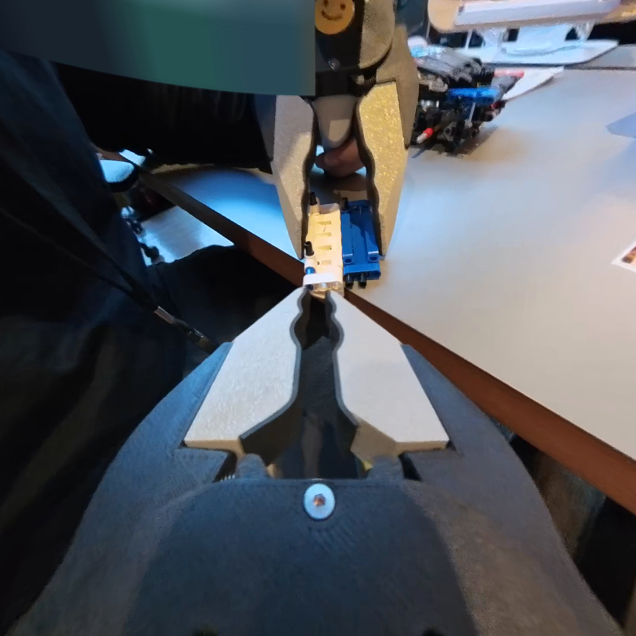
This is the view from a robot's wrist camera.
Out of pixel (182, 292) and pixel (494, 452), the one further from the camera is pixel (182, 292).
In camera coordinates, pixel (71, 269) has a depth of 6.9in.
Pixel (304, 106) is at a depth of 6.6in.
